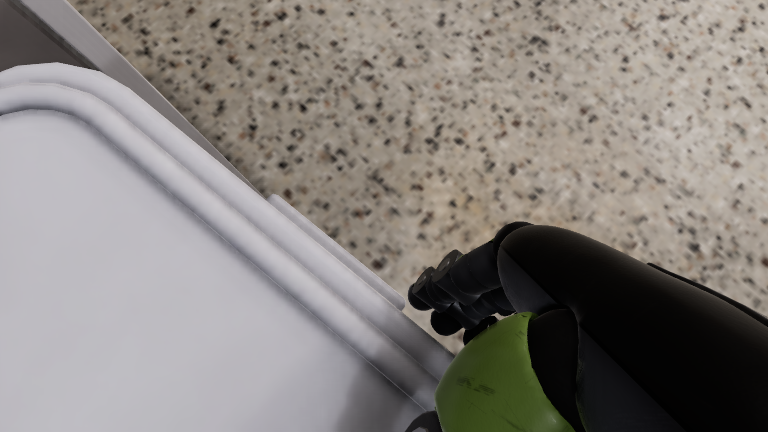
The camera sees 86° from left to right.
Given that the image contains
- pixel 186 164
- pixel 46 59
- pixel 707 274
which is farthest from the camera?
pixel 707 274

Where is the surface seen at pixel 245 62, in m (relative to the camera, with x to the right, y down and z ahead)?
(-0.282, -0.313, 0.836)

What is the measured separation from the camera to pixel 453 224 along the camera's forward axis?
76.9cm

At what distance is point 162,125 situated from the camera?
0.178 meters

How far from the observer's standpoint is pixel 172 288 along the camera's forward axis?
0.163 metres

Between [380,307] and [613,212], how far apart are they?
0.757 m

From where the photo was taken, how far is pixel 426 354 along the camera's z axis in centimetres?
15.9

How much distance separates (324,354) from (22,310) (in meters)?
0.119

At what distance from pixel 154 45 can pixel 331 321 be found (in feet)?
2.980

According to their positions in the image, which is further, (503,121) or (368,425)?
(503,121)

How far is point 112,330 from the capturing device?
0.521 ft

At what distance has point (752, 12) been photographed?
34.75 inches

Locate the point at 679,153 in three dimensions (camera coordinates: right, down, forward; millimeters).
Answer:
(582, -123, 808)

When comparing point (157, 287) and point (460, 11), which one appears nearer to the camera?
point (157, 287)

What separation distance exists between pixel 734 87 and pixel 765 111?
75 mm

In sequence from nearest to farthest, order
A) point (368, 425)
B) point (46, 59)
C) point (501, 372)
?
point (501, 372) → point (368, 425) → point (46, 59)

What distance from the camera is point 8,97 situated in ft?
0.570

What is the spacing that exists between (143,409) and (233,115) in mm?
741

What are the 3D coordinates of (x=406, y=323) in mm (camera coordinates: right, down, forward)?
(9, 42, 162)

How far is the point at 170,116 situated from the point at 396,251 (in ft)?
1.483

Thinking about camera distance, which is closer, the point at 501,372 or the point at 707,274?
the point at 501,372

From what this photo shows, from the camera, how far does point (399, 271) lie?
0.748 m

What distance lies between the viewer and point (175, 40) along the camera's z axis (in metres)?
0.845
